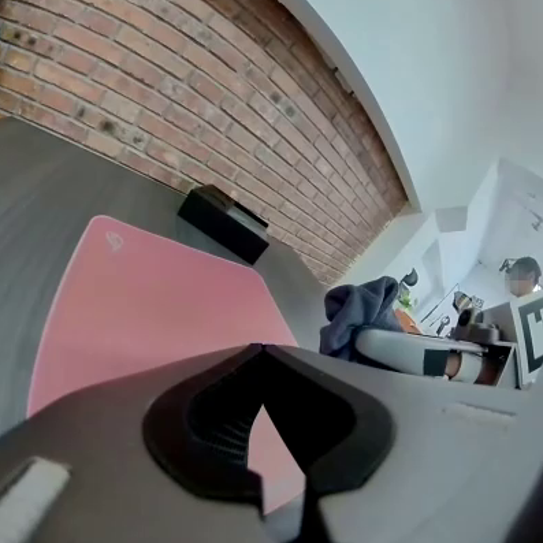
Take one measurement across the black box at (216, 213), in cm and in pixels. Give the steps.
True size ≈ 24.9 cm
Edges: (187, 194), (265, 247)
Size in pixels = √((265 − 187)² + (247 − 194)²) = 94 px
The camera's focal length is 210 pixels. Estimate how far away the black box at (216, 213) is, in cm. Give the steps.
Distance = focal length × true size ÷ size in pixels = 210 × 24.9 ÷ 94 = 55.6 cm
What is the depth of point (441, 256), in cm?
211.9
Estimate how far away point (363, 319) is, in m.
0.16
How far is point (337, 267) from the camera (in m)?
1.35
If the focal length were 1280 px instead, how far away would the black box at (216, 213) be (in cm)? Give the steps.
Distance = focal length × true size ÷ size in pixels = 1280 × 24.9 ÷ 94 = 339.1 cm
